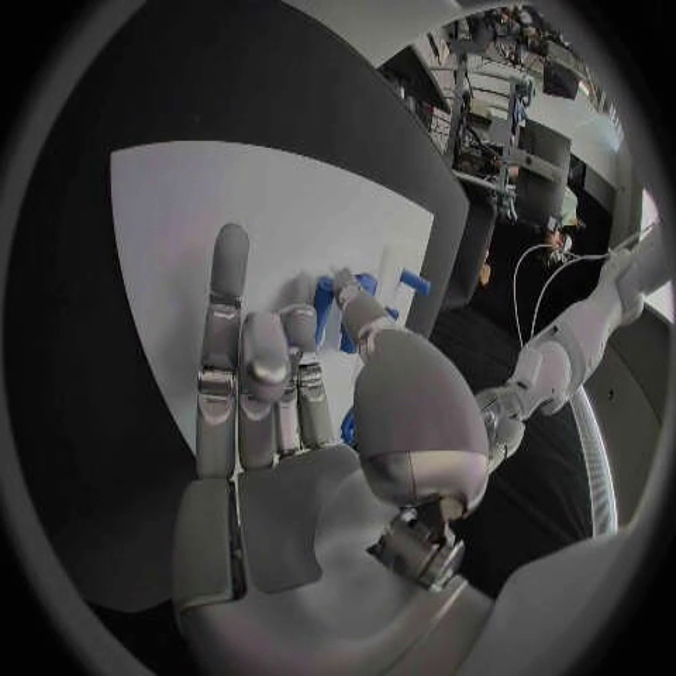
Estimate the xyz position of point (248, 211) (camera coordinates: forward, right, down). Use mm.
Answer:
(90, -46, -56)

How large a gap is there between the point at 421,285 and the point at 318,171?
176mm

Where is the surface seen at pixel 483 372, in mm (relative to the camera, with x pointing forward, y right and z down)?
(1546, 1527, 283)

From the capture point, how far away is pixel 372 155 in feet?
0.45

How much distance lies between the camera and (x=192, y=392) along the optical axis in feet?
0.34

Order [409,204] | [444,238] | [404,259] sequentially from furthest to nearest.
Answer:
[444,238] → [404,259] → [409,204]

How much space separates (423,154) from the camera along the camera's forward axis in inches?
7.32

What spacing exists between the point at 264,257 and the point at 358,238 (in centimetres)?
9.1

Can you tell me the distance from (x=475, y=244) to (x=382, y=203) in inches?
53.91

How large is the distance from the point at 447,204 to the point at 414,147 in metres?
0.20

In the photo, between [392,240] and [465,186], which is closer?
[392,240]

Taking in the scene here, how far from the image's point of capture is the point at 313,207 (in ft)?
0.39

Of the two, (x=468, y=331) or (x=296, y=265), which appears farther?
(x=468, y=331)

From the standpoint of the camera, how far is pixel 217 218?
0.08 meters

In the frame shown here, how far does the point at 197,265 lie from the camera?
0.268ft

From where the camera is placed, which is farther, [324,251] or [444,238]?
[444,238]

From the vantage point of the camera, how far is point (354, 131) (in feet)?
0.38

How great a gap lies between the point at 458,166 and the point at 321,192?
135.7 cm

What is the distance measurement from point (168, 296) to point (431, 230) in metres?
0.37

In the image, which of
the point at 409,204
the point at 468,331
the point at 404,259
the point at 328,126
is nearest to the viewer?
the point at 328,126

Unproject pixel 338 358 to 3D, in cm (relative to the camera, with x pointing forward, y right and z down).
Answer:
(21.8, 0.7, 1.9)

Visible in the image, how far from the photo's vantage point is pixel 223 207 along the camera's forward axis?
0.08 metres

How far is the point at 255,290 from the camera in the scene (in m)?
0.11
